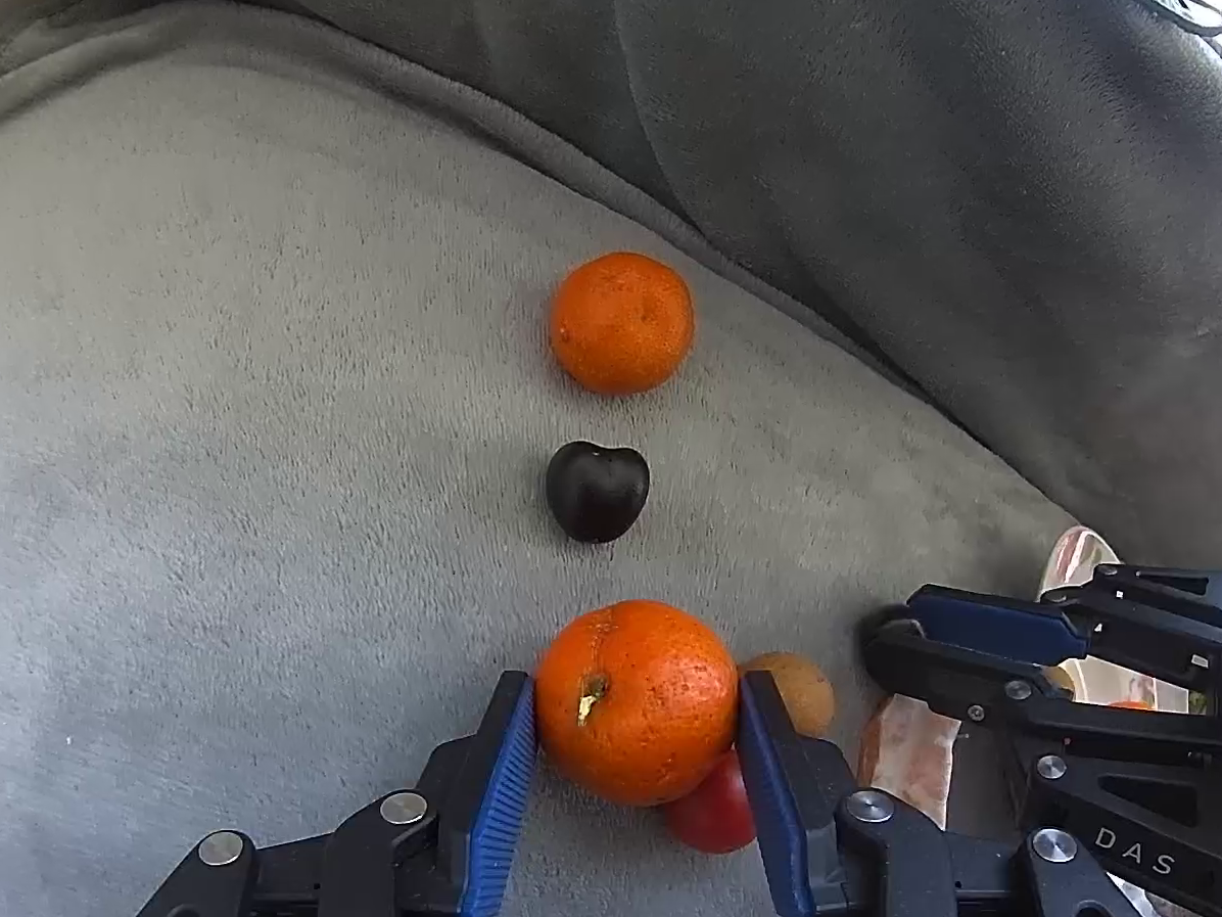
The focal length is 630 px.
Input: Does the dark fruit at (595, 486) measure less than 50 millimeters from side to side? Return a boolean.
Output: true
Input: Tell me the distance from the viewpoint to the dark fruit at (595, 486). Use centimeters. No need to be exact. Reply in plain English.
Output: The dark fruit at (595, 486) sits 14 centimeters from the camera.
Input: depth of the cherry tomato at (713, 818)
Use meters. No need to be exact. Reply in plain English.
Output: The camera sees the cherry tomato at (713, 818) at a depth of 0.13 meters.
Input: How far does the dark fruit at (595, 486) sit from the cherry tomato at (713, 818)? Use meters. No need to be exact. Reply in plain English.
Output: The dark fruit at (595, 486) lies at a distance from the cherry tomato at (713, 818) of about 0.08 meters.
